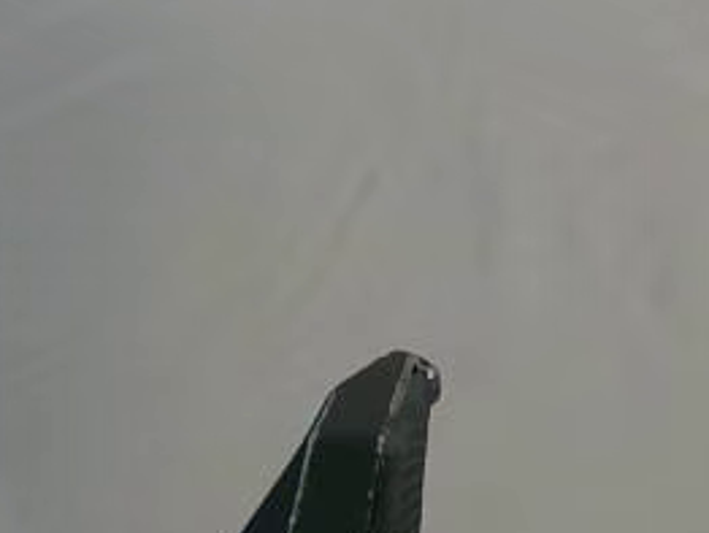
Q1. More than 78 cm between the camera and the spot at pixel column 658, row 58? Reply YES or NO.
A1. NO

